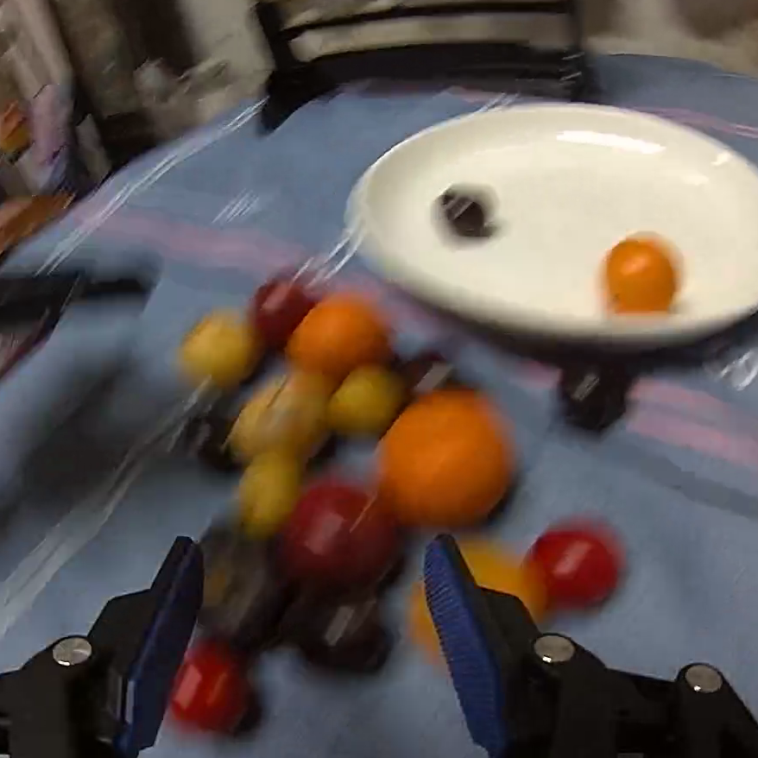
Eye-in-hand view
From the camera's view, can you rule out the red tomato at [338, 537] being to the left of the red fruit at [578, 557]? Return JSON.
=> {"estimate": "no"}
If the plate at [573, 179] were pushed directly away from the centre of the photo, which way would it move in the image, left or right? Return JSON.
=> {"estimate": "right"}
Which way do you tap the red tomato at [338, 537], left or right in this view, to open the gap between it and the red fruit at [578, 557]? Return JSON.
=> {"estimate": "left"}
